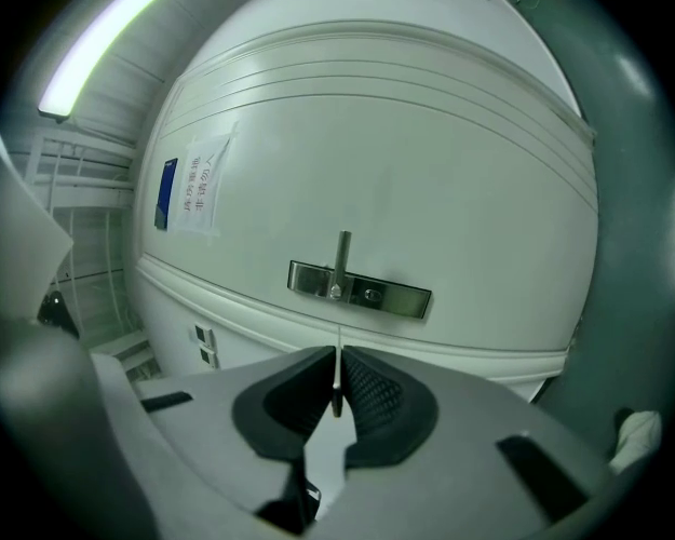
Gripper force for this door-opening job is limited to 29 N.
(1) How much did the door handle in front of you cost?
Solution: I can't tell the handle's price from a photo.
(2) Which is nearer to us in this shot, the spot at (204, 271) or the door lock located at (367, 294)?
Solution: door lock located at (367, 294)
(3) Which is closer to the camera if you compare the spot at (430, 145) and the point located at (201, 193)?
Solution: spot at (430, 145)
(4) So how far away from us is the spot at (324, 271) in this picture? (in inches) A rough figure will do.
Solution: 14
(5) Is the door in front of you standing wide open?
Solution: No, it's closed.
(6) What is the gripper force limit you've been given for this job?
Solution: 29 N
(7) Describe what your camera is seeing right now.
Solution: A closed pale door fills most of the view, appearing turned on its side, with a metal handle on a long plate and a paper sign with Chinese writing taped to it. A lit lamp and white frames are on the left, and a dark green surface is on the right. Two black gripper fingers point towards the door from the bottom of the view.
